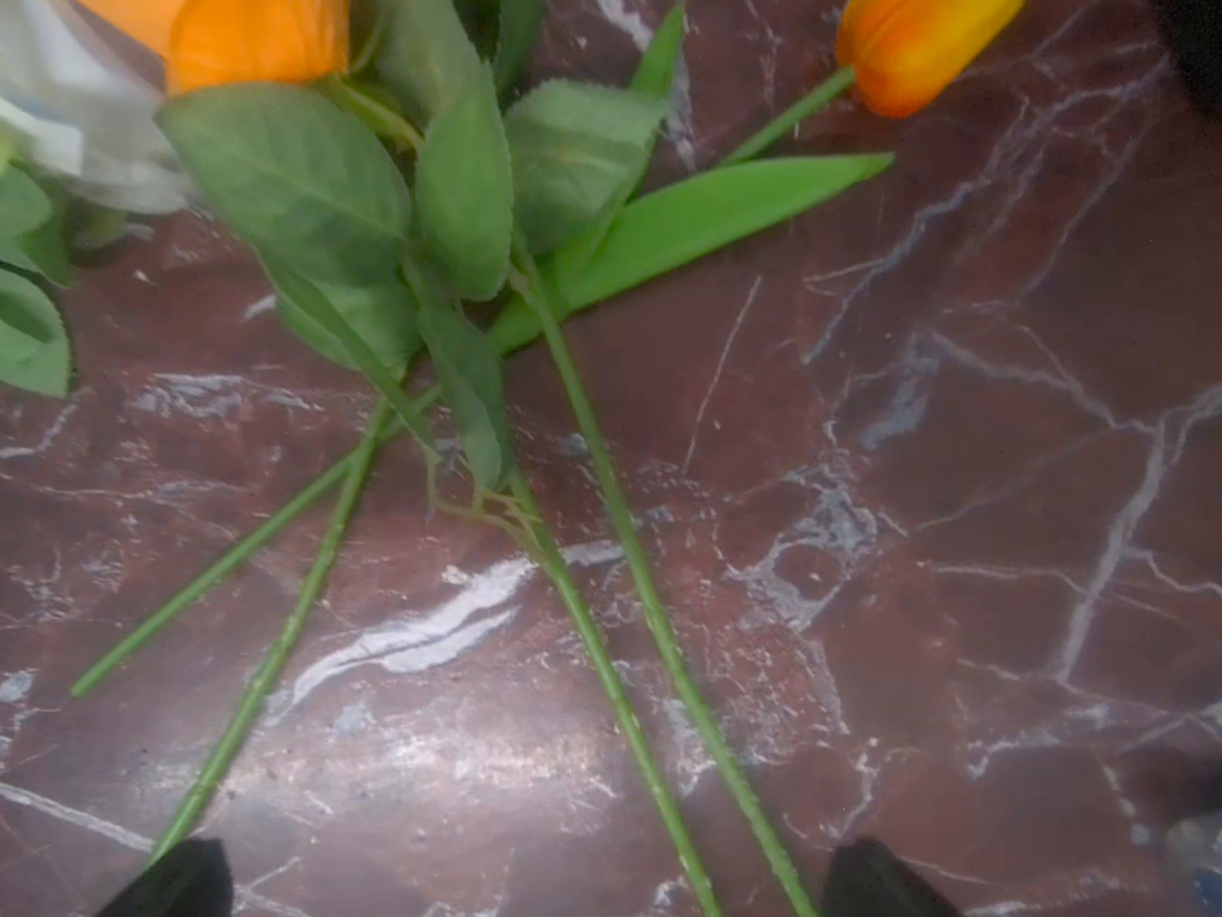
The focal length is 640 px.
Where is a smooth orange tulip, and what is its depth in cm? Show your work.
Position in the image: (263, 18)
Opposite edges: (174, 21), (347, 8)
Size in pixels = √((347 - 174)² + (21 - 8)²) = 173 px
Real size ≈ 3.9 cm
Distance from the camera = focal length · real size / size in pixels = 640 · 3.9 / 173 = 14.4 cm
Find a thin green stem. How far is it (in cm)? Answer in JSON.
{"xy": [268, 670], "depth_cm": 20.8}
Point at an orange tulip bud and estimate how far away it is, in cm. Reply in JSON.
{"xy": [933, 2], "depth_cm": 16.8}
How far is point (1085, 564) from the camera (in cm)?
20.3
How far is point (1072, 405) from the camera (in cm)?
20.0
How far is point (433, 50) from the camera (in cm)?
16.3
